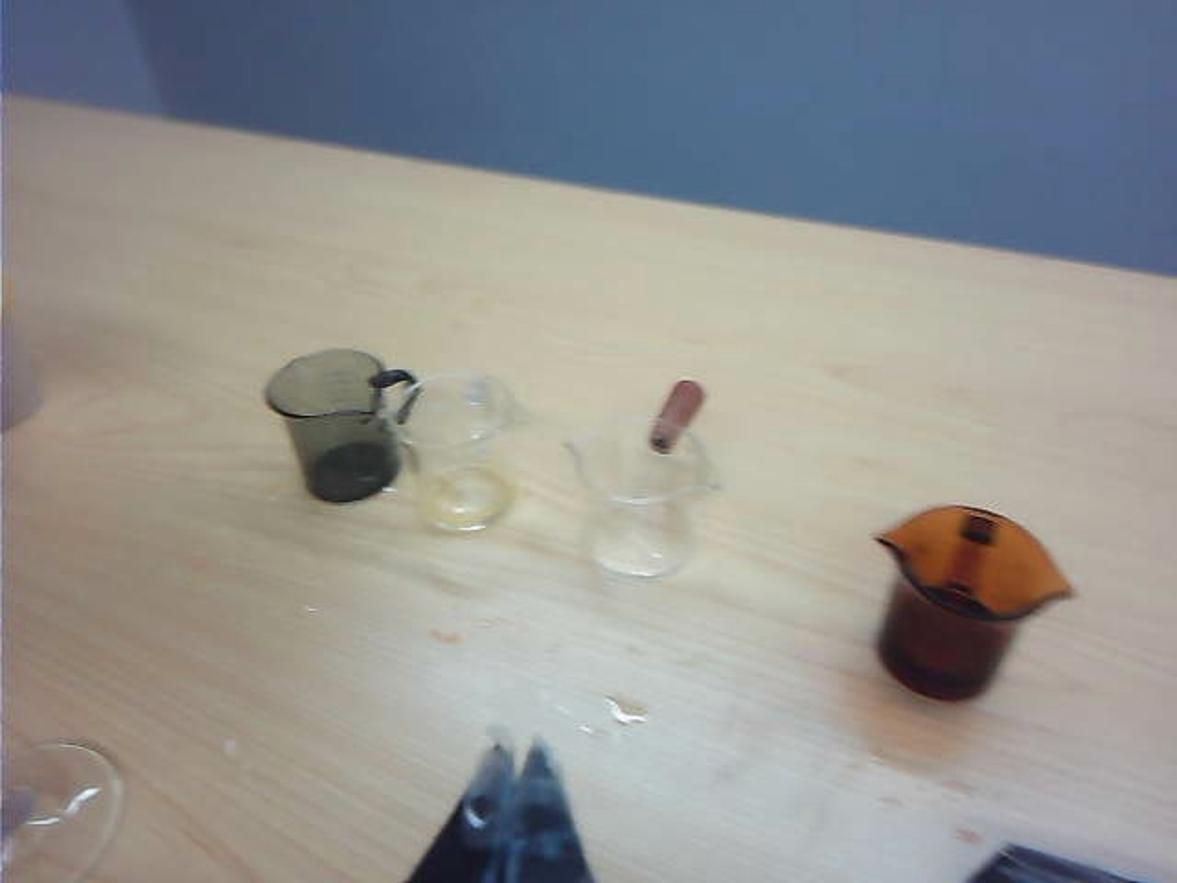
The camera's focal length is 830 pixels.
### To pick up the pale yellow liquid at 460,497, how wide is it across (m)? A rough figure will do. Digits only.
0.05

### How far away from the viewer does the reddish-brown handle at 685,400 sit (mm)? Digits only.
439

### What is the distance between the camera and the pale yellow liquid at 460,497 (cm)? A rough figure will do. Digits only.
45

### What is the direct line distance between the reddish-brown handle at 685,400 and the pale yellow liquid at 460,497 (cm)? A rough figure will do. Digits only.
13

